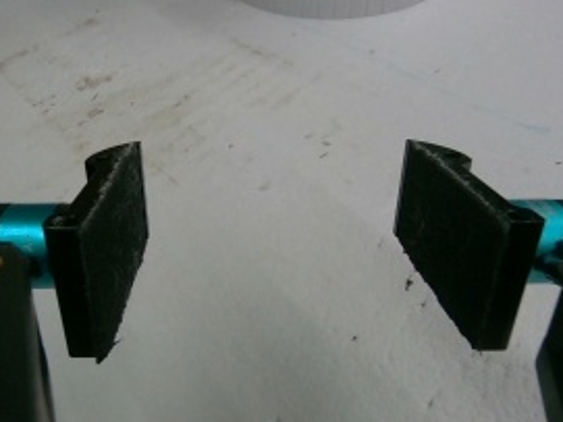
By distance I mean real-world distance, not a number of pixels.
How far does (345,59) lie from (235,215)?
123 mm

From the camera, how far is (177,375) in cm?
14.9

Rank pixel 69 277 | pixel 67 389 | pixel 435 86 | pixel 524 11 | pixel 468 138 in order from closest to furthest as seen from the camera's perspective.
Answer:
pixel 69 277 < pixel 67 389 < pixel 468 138 < pixel 435 86 < pixel 524 11

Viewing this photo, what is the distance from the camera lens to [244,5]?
0.993 ft

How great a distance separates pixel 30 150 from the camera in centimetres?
22.0

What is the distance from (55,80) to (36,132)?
0.157 feet

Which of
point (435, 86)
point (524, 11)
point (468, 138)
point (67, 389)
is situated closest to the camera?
point (67, 389)

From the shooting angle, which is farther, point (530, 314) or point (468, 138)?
point (468, 138)

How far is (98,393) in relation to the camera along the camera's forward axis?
0.476 ft

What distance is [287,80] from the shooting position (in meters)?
0.247

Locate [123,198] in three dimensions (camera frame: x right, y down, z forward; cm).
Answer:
(-3.3, -0.3, 9.1)

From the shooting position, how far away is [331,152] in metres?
0.211

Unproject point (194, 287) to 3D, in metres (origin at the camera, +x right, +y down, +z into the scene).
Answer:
(-0.033, 0.029, 0.169)

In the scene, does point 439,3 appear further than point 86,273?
Yes

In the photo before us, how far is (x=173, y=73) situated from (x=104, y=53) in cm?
5.6

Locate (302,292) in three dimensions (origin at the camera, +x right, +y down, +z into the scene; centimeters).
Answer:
(0.7, 2.9, 16.7)

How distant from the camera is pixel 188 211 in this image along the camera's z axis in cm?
19.2

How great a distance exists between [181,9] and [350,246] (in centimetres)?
22.1

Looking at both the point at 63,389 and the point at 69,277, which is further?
the point at 63,389

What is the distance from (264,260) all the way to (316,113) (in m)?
0.090

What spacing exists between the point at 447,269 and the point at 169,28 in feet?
0.855

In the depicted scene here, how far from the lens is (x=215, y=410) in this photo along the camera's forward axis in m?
0.142

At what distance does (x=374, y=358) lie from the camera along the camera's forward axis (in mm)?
151
